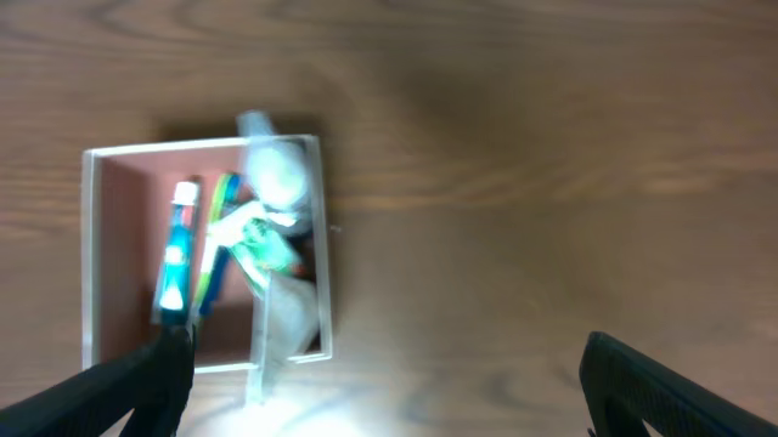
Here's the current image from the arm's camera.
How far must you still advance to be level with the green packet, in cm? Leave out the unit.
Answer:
27.0
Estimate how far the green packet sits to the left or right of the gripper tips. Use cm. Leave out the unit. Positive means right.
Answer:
-12.4
